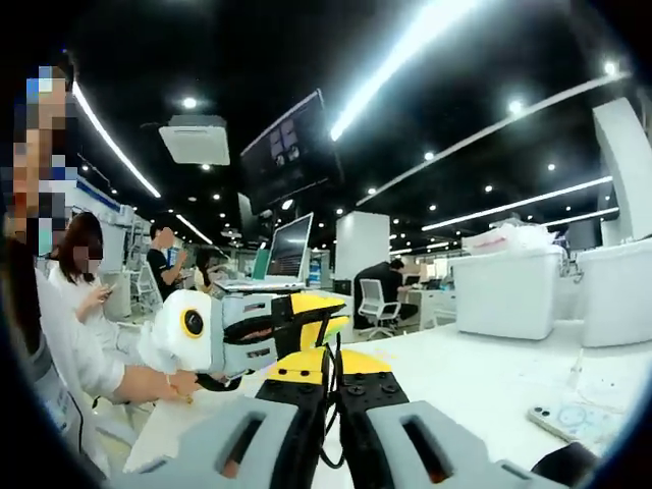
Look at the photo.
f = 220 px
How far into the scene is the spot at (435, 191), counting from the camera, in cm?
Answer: The spot at (435, 191) sits about 432.7 cm away.
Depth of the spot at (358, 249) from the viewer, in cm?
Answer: The depth is 524.1 cm.
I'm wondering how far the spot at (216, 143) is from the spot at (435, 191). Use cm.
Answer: approx 427.6 cm
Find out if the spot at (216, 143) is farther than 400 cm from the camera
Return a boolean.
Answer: False
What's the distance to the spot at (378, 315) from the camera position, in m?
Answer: Somewhere near 3.023 m.
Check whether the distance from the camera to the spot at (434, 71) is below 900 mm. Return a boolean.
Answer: False
